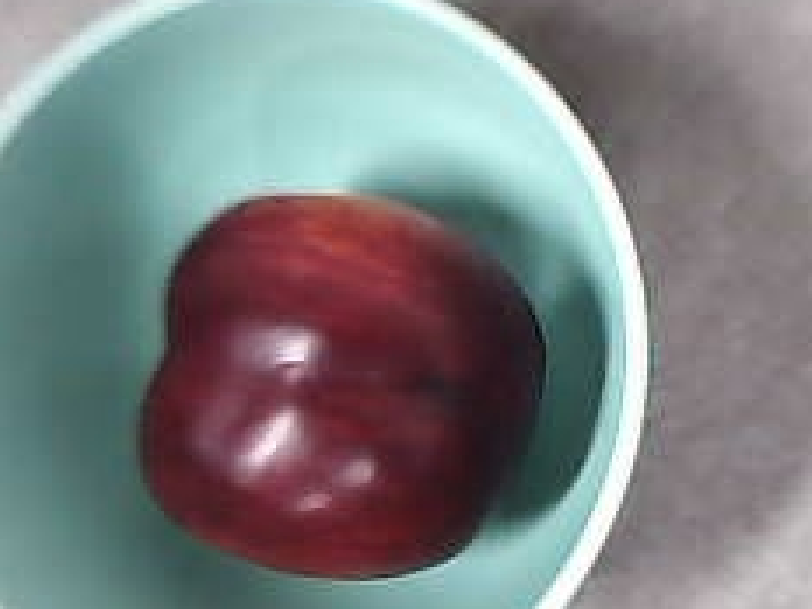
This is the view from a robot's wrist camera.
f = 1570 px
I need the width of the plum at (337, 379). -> About 5.7 cm.
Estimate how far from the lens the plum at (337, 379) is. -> About 23.3 cm.
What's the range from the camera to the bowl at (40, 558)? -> About 26.6 cm.
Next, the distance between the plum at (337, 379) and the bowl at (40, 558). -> About 6.9 cm.
